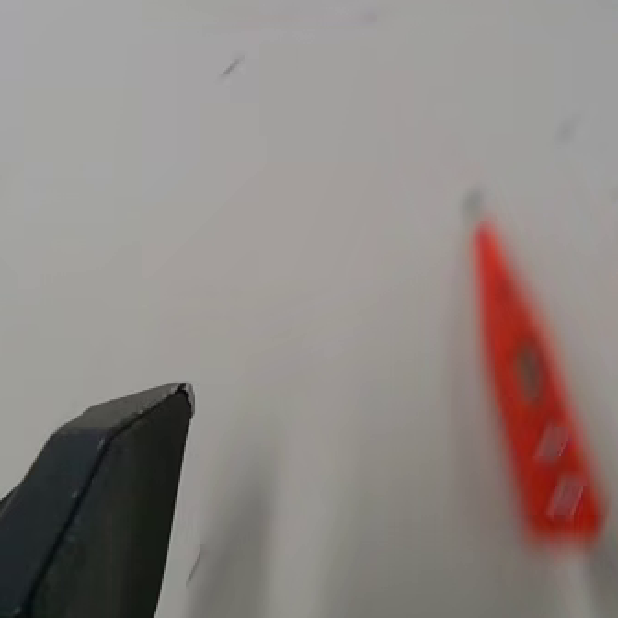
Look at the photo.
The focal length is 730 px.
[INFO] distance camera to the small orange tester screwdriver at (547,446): 16.3 cm
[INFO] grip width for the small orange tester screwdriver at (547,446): 1.6 cm
